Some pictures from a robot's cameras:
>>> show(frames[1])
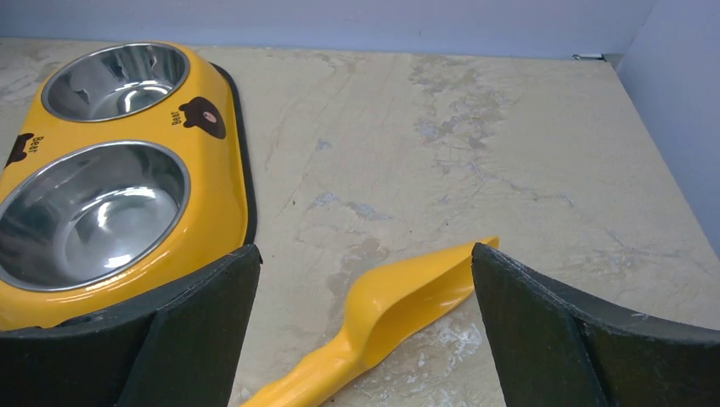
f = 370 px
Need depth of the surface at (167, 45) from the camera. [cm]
40.5 centimeters
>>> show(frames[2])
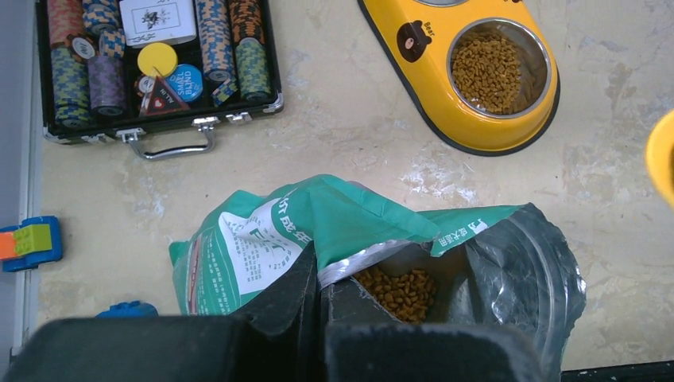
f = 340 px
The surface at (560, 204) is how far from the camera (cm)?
46.8 centimeters
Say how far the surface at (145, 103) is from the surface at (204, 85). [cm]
8.2 centimeters
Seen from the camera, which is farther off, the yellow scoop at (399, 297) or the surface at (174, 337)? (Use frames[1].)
the yellow scoop at (399, 297)
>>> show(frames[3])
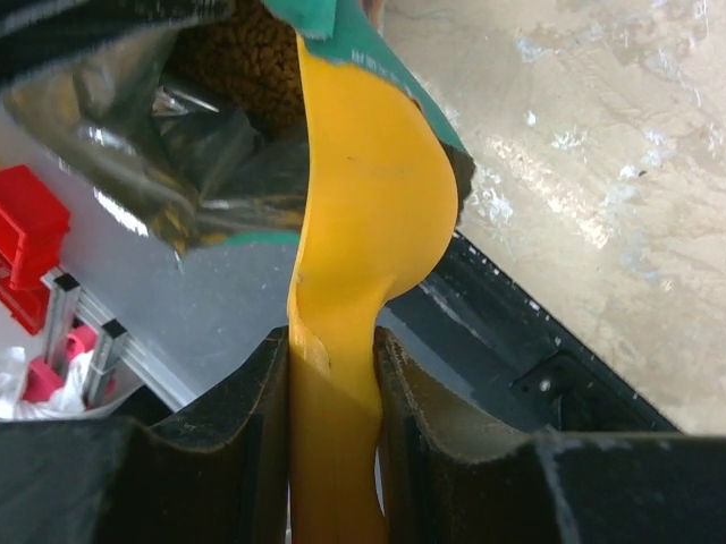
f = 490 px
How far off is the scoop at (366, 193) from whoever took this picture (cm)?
11.7 centimeters
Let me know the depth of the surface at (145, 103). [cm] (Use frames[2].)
44.7 centimeters
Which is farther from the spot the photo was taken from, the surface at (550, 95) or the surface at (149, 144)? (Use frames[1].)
the surface at (550, 95)
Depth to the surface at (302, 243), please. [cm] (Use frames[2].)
15.1 centimeters
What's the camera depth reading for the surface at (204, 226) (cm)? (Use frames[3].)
16.8 centimeters
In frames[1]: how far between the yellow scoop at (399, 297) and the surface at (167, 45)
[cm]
38.6 centimeters
